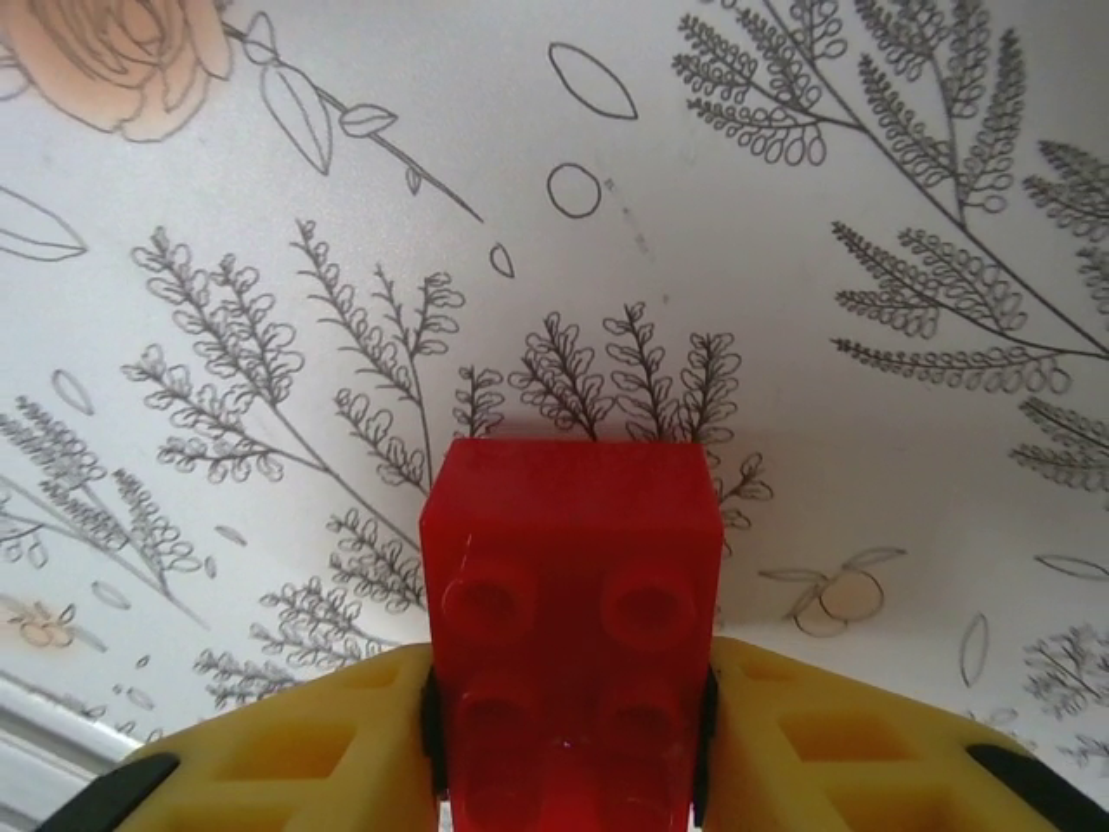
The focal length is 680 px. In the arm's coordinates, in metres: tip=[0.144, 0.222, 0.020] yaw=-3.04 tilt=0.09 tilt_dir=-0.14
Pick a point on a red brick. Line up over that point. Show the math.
Red brick: pixel (572, 607)
Where the gripper would land: (568, 673)
Gap right in the picture ≈ 0.001 m
Gap up in the picture ≈ 0.021 m
Picture right, in the arm's axes = (cos(yaw), sin(yaw)) = (cos(-3.04), sin(-3.04)) = (-0.995, -0.101)
Picture up, in the arm's axes = (-sin(yaw), cos(yaw)) = (0.101, -0.995)
Move = gap right × picture right + gap up × picture up = 0.001 × (-0.995, -0.101) + 0.021 × (0.101, -0.995) = (0.001, -0.021) m
Target = tip + move = (0.144, 0.222) + (0.001, -0.021) = (0.145, 0.201) m
Distance to move = √(0.001² + (-0.021)²) = 0.021 m
Lined up before moving (within 0.02 m)? 0.021 ≥ 0.02, so no
